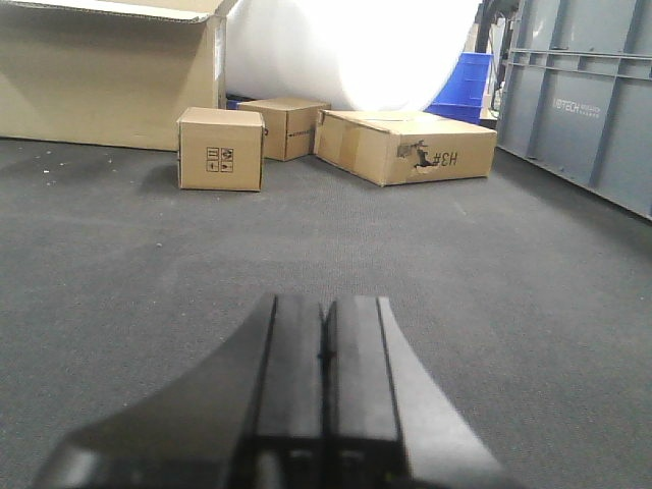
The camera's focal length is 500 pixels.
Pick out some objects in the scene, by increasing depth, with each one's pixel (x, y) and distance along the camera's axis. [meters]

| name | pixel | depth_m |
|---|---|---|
| small brown cardboard box | [219, 149] | 0.700 |
| flat cardboard box | [384, 149] | 0.803 |
| flat cardboard box | [123, 73] | 0.868 |
| gray plastic crate | [577, 106] | 0.902 |
| small brown cardboard box | [290, 122] | 0.909 |
| white plastic roll | [346, 54] | 0.951 |
| blue plastic crate | [462, 98] | 1.458 |

